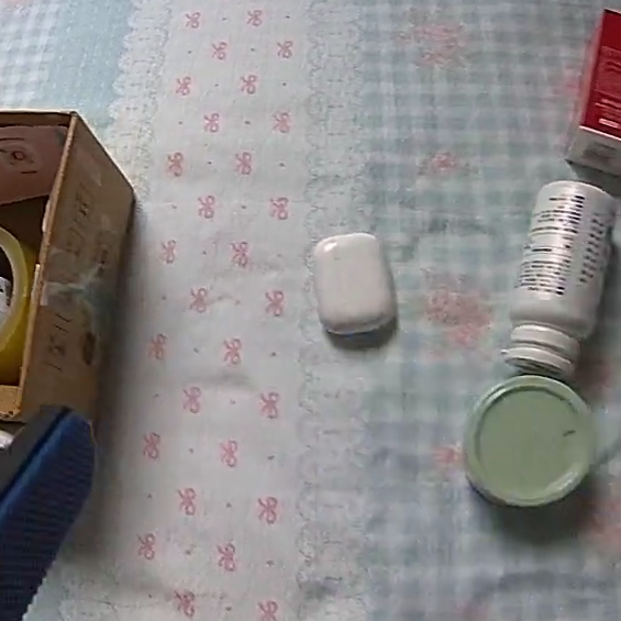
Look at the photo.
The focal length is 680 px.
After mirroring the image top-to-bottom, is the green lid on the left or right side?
Right
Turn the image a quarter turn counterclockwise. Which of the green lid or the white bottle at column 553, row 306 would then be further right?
The green lid
